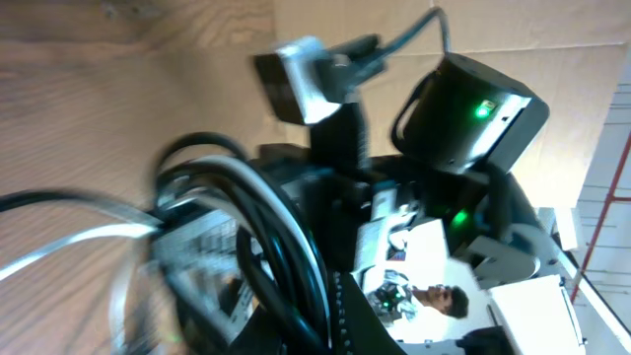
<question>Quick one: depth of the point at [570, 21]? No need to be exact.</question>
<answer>About 67cm</answer>
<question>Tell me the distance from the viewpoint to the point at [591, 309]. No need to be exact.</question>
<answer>About 296cm</answer>
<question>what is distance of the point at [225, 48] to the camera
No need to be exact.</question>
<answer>About 53cm</answer>
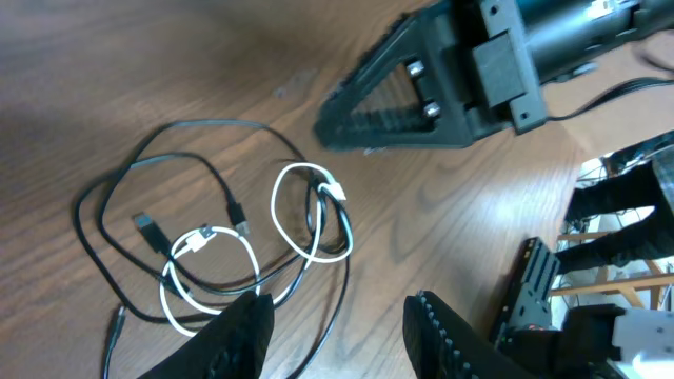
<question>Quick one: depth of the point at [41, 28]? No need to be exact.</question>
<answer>About 33cm</answer>
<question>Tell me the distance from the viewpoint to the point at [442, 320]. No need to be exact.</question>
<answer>About 7cm</answer>
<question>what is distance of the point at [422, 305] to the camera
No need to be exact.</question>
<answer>About 9cm</answer>
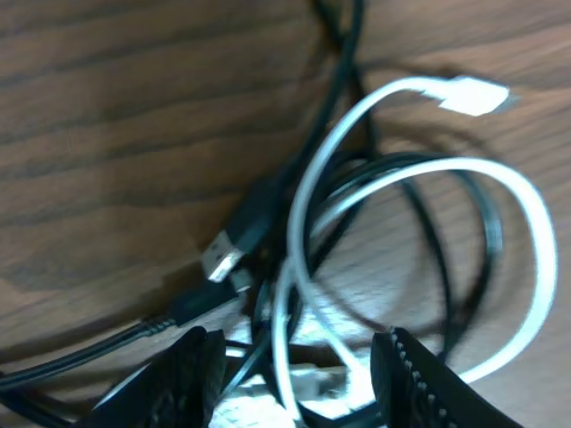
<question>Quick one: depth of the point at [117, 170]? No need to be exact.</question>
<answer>About 12cm</answer>
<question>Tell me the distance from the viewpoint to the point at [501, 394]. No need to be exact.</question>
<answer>About 14cm</answer>
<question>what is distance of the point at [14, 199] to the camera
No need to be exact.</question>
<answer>About 12cm</answer>
